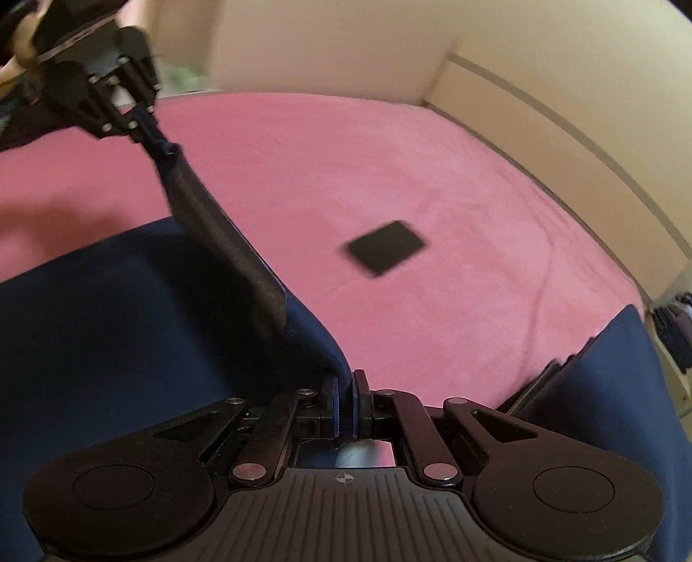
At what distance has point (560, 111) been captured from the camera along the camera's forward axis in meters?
1.082

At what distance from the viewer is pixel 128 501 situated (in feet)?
0.125

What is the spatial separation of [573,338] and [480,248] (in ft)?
0.881

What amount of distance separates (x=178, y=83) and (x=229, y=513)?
1.056 metres

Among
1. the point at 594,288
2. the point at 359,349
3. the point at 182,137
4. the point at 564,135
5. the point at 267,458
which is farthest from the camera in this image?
the point at 564,135

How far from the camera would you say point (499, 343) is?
442 mm

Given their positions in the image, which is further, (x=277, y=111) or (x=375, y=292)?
(x=277, y=111)

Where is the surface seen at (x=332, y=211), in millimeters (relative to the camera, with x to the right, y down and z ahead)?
(-23, -114, 529)

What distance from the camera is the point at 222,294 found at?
1.029ft

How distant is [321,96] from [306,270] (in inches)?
32.90

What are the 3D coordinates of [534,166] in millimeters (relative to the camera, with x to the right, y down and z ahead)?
(873, -544, 1257)

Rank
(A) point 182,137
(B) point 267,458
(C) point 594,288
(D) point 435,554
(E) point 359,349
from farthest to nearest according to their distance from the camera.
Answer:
(C) point 594,288 > (A) point 182,137 > (E) point 359,349 > (B) point 267,458 > (D) point 435,554

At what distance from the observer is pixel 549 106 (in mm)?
1110

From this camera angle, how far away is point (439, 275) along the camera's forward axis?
1.652 feet

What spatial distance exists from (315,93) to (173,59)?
52.2cm

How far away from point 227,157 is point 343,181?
0.756ft

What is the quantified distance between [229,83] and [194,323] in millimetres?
844

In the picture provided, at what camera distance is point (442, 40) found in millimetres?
1111

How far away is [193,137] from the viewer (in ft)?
1.897

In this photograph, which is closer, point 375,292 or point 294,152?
point 375,292

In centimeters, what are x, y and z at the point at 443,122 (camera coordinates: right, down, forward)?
(42.4, -69.7, 125.7)

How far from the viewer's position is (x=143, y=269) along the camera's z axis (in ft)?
1.074

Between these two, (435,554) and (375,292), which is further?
(375,292)
